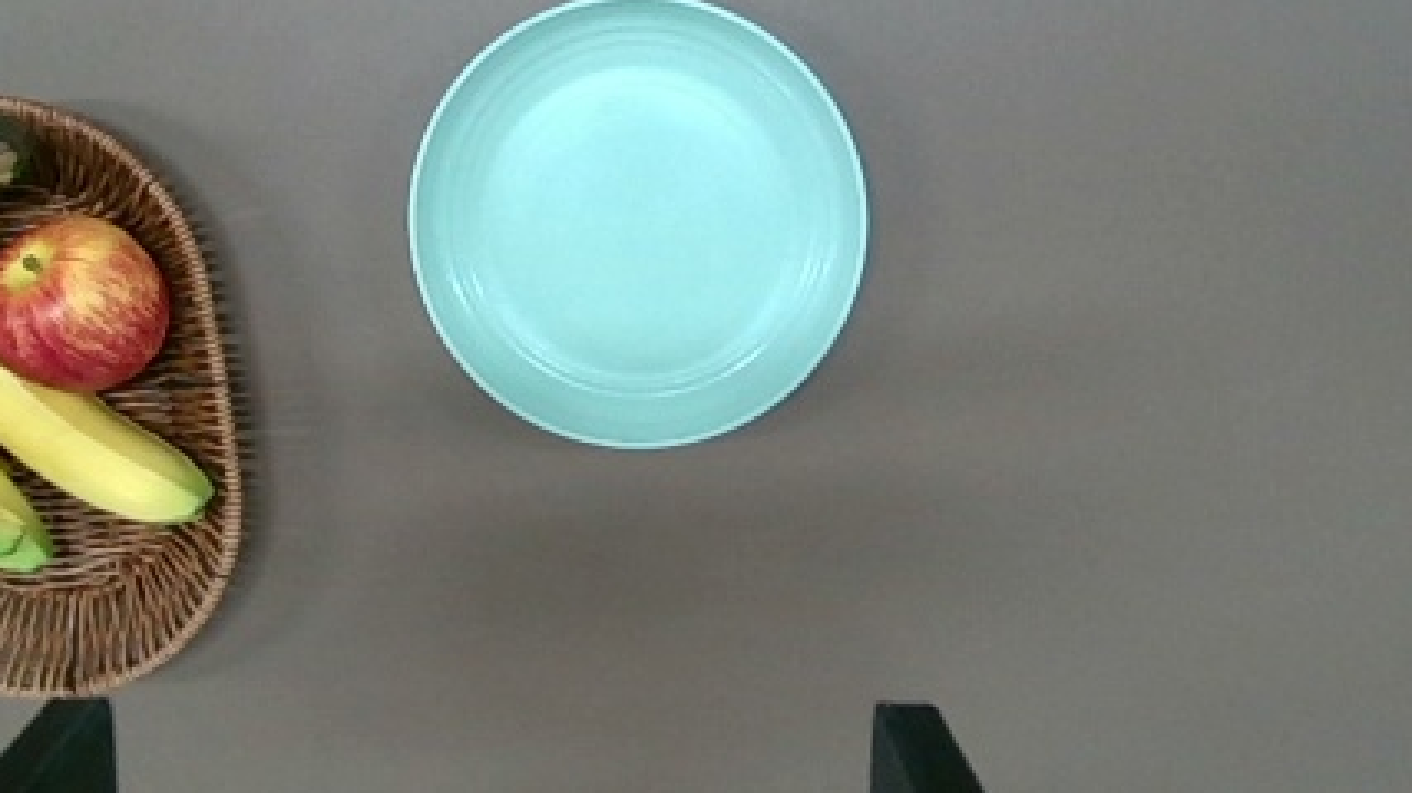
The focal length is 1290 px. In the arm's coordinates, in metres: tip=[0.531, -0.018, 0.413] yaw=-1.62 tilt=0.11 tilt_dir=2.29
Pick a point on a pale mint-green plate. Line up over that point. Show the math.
Pale mint-green plate: pixel (639, 206)
Spot straight below the gripper: (628, 234)
Error right in the picture ~ 0.005 m
Error up in the picture ~ 0.012 m
Picture right, in the arm's axes = (cos(yaw), sin(yaw)) = (cos(-1.62), sin(-1.62)) = (-0.049, -0.999)
Picture up, in the arm's axes = (-sin(yaw), cos(yaw)) = (0.999, -0.049)
Move = error right * picture right + error up * picture up = 0.005 * (-0.049, -0.999) + 0.012 * (0.999, -0.049) = (0.012, -0.006) m
Target = tip + move = (0.531, -0.018) + (0.012, -0.006) = (0.543, -0.024) m
Distance to move = sqrt(0.012**2 + (-0.006)**2) = 0.013 m
Lined up to begin with (within 0.02 m)? 0.013 < 0.02, so yes
